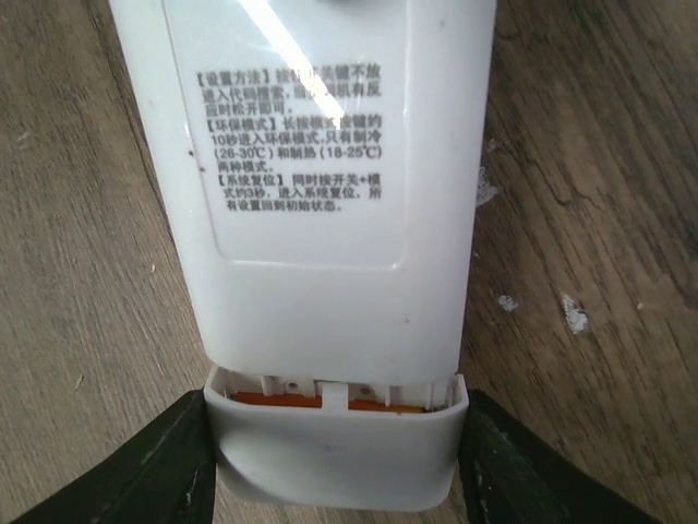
If y grows downward from the top of the photo, does the remote control @ <326, 143> have a smaller y than the batteries @ <289, 403>? -> Yes.
If the robot must leave behind whichever item appears nearer the bottom of the photo, which of the remote control @ <326, 143> or the batteries @ <289, 403> does it take? -> The remote control.
